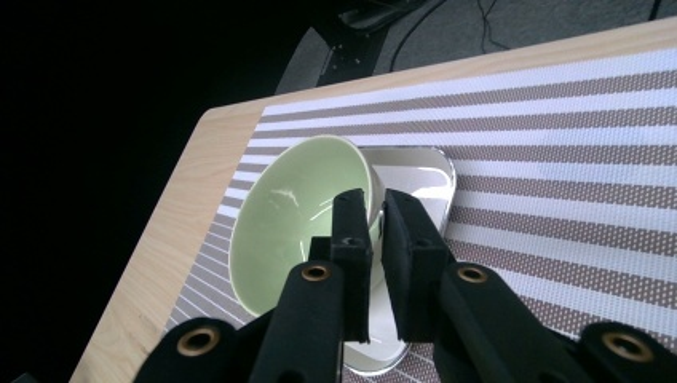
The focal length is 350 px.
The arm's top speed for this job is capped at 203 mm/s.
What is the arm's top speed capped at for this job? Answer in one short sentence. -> The arm's top speed is capped at 203 mm/s.
The spot at pixel (567, 331) and the bowl @ (296, 216): which is further from the camera? -> The bowl @ (296, 216)
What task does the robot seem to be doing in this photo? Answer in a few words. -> Moving a bowl on or off a tray
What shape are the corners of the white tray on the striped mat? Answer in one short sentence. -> The corners of the tray are rounded.
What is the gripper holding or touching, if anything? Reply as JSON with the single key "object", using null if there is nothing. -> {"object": "green bowl"}
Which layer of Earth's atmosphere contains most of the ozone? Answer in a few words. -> The stratosphere
